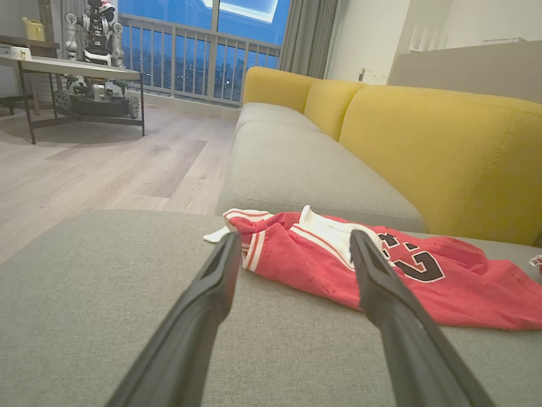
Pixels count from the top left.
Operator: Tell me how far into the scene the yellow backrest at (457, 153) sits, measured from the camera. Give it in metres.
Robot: 0.664 metres
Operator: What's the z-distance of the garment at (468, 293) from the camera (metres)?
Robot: 0.345 metres
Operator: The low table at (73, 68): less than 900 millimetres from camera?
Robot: Nope
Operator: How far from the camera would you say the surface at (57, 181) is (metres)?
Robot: 1.264 metres
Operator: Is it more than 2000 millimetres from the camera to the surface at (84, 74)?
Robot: Nope
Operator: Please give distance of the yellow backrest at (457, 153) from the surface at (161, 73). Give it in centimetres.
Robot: 331.0 centimetres
